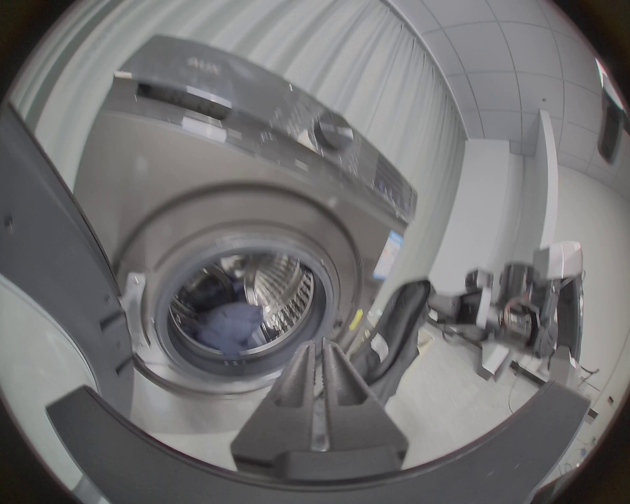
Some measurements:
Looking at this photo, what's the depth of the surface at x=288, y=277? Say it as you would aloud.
sixty-five centimetres
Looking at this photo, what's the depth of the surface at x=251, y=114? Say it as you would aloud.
fifteen centimetres
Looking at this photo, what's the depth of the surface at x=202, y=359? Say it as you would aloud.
twenty-seven centimetres
